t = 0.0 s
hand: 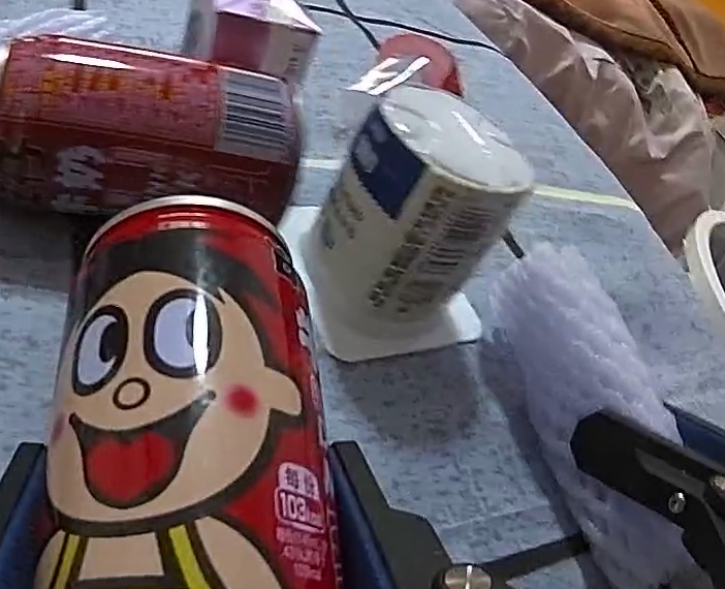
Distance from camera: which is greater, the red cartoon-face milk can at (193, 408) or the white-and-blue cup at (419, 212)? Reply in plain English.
I'd go with the white-and-blue cup.
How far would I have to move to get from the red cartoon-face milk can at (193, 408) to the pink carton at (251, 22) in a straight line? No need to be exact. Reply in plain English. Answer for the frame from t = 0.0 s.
I get 15 centimeters.
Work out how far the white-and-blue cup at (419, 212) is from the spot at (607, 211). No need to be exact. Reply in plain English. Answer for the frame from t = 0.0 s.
Roughly 20 centimeters in a straight line.
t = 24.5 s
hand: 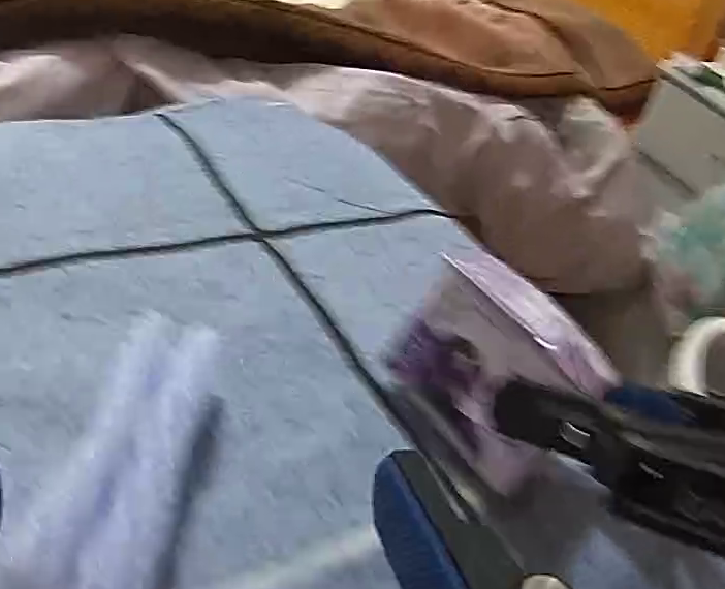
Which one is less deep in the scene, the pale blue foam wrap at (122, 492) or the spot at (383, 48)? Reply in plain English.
That would be the pale blue foam wrap at (122, 492).
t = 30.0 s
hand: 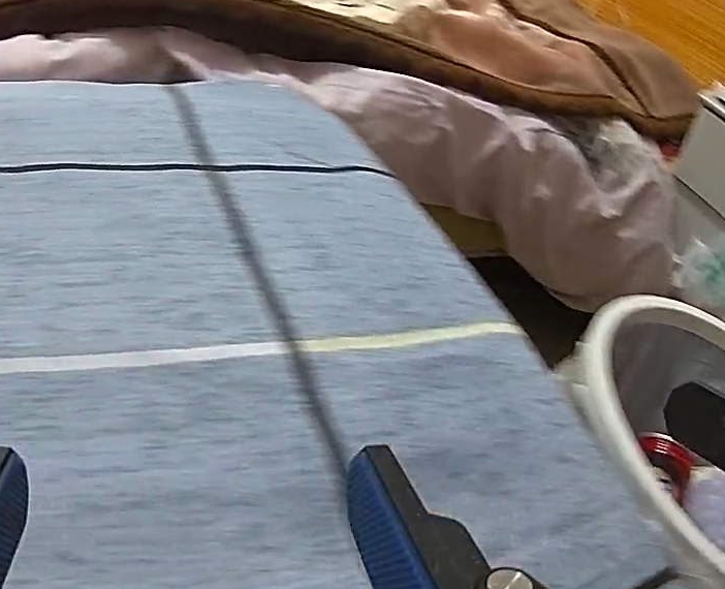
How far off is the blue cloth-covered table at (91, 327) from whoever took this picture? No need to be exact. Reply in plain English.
It's roughly 24 centimeters from the lens.
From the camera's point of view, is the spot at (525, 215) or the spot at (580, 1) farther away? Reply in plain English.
Farther: the spot at (580, 1)
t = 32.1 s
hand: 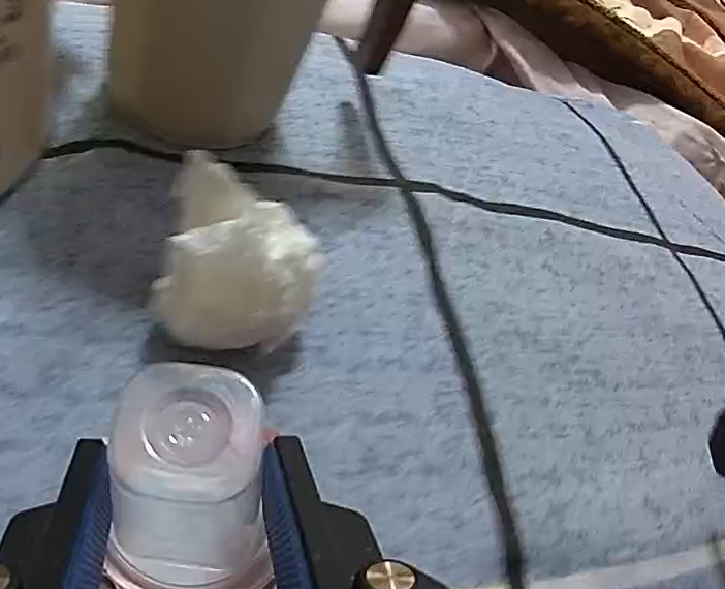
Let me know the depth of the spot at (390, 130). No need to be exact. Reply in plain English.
About 27 centimeters from the camera.
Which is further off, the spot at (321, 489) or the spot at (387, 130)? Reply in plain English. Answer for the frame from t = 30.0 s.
The spot at (387, 130) is farther.
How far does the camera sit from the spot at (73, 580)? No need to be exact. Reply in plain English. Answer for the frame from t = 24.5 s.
Approximately 13 centimeters.
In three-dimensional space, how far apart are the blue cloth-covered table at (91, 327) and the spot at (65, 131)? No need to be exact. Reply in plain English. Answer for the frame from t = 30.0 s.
I get 18 centimeters.
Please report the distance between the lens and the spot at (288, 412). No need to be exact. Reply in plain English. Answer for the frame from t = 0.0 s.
About 10 centimeters from the camera.
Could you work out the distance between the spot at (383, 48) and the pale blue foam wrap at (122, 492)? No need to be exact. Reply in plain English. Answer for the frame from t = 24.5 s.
I'd say 61 centimeters.
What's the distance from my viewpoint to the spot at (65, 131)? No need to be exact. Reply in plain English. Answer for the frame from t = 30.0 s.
Looks like 36 centimeters.
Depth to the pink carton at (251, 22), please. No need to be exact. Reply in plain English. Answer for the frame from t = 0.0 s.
The depth is 19 centimeters.
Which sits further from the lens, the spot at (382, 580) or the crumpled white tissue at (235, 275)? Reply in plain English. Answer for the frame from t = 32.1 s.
The crumpled white tissue at (235, 275) is the farther one.
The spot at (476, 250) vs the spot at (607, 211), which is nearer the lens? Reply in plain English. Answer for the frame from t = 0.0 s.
Looks like the spot at (476, 250).
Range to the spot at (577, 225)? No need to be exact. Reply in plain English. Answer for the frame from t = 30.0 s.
About 92 centimeters from the camera.
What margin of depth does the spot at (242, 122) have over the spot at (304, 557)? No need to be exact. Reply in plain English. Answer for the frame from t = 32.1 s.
Just about 14 centimeters.
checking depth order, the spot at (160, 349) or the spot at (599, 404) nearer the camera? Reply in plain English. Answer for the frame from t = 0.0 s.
The spot at (160, 349) is the nearer one.
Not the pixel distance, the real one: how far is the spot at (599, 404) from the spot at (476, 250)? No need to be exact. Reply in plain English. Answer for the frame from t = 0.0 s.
~6 centimeters
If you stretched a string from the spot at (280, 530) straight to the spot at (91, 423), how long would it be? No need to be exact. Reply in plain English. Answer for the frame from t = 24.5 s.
Best guess: 7 centimeters.
